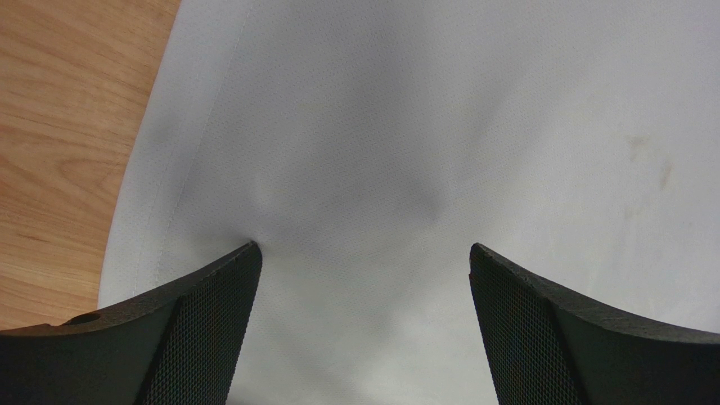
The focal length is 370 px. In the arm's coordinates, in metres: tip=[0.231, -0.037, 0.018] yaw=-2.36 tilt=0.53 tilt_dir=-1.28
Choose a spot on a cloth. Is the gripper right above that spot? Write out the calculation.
Cloth: at (376, 133)
Spot straight below the gripper: (353, 234)
Gap right in the picture ≈ 0.008 m
Gap up in the picture ≈ 0.045 m
Picture right, in the arm's axes = (cos(yaw), sin(yaw)) = (cos(-2.36), sin(-2.36)) = (-0.710, -0.704)
Picture up, in the arm's axes = (-sin(yaw), cos(yaw)) = (0.704, -0.710)
Move = gap right · picture right + gap up · picture up = 0.008 · (-0.710, -0.704) + 0.045 · (0.704, -0.710) = (0.026, -0.038) m
Goal = tip + move = (0.231, -0.037) + (0.026, -0.038) = (0.257, -0.075) m
Distance to move = √(0.026² + (-0.038)²) = 0.046 m
Lined up (within 0.02 m)? 0.046 ≥ 0.02, so no
